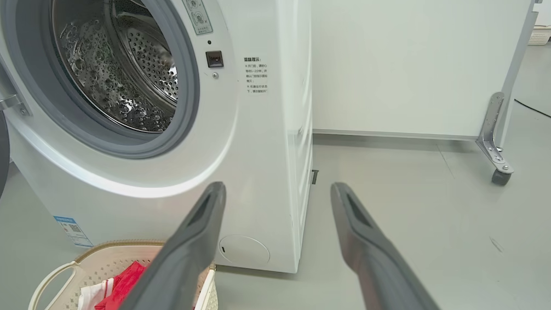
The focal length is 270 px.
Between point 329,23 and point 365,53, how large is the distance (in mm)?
137

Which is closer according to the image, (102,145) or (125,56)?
(102,145)

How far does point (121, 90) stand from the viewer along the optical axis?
2.491 feet

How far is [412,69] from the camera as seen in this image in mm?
849

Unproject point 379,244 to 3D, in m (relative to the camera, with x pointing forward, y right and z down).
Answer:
(0.080, 0.031, 0.027)

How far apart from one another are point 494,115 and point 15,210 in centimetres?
160.4

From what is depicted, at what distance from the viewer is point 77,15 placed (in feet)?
2.078

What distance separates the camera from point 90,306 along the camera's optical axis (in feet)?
1.469

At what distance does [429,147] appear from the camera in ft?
3.386

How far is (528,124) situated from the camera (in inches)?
44.43

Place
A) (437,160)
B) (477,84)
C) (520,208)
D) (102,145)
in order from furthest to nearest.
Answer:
(437,160) → (477,84) → (520,208) → (102,145)

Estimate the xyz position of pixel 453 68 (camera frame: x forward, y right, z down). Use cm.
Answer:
(82.3, 51.8, -25.2)

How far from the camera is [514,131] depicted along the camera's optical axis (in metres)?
1.090

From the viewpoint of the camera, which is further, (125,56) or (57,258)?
(125,56)

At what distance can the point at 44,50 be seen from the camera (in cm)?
47.0

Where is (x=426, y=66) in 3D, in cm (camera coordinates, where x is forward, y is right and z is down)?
(83.6, 44.7, -26.1)

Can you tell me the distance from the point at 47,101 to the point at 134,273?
340mm

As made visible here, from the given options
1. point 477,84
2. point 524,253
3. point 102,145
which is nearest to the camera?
point 102,145

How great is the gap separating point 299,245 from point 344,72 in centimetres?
58.9

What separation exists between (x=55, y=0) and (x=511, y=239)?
1066mm

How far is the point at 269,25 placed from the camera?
32.5 cm

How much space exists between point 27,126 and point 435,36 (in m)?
0.998

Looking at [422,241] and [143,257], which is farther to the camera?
[422,241]
